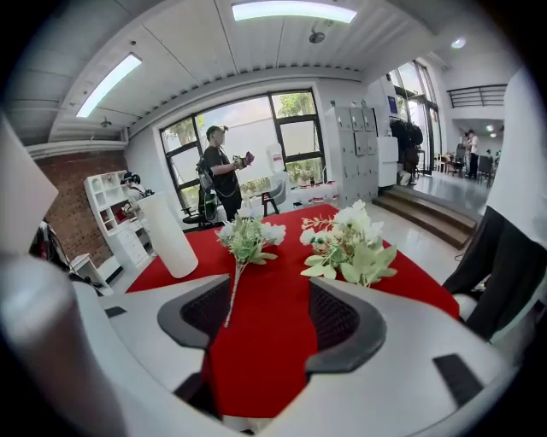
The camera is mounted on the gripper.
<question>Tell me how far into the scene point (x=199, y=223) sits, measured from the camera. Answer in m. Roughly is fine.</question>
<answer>2.3</answer>
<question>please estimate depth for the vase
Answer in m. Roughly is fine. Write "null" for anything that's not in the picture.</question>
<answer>0.3</answer>
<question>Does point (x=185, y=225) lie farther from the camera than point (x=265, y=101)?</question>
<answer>Yes</answer>
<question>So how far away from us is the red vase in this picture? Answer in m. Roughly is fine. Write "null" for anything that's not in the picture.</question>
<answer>null</answer>
